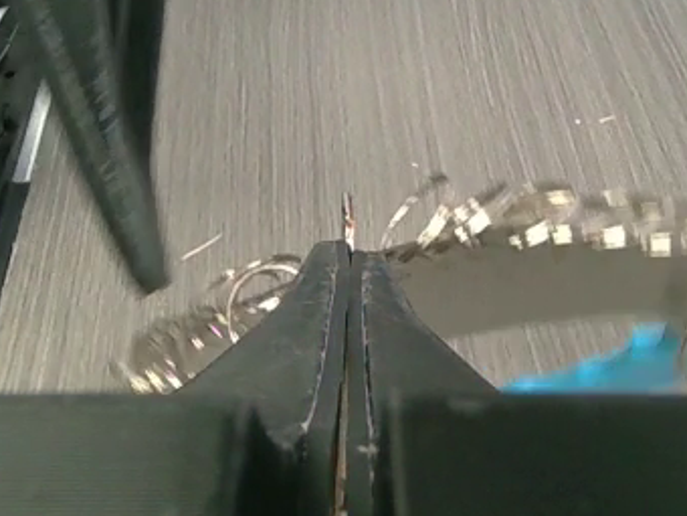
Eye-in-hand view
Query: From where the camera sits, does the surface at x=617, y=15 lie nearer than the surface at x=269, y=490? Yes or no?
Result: No.
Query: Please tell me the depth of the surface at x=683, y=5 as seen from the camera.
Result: 50.8 cm.
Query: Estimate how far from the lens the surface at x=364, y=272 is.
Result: 12.9 cm.
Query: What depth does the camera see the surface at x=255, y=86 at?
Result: 48.0 cm.
